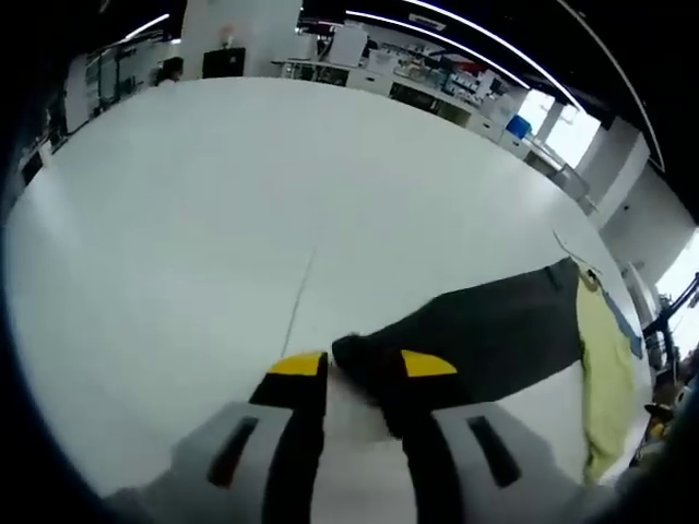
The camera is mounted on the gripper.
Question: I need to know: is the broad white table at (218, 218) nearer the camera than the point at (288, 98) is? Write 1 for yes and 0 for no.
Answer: 1

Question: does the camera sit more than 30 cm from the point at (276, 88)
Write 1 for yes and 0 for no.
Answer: 1

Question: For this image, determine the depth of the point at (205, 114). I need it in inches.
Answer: 12.7

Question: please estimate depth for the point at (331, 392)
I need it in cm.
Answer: 11.7

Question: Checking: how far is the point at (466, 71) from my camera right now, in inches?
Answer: 161.5

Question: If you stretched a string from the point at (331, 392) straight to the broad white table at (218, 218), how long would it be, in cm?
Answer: 16.6

